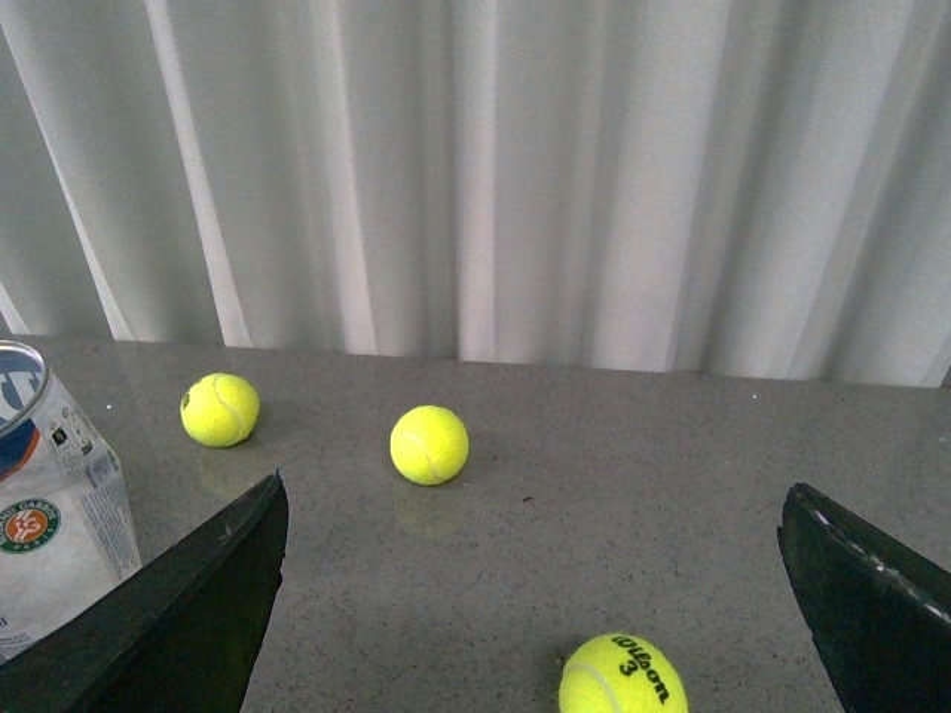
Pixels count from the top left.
the ball at (427, 438) measured width ... 67 mm
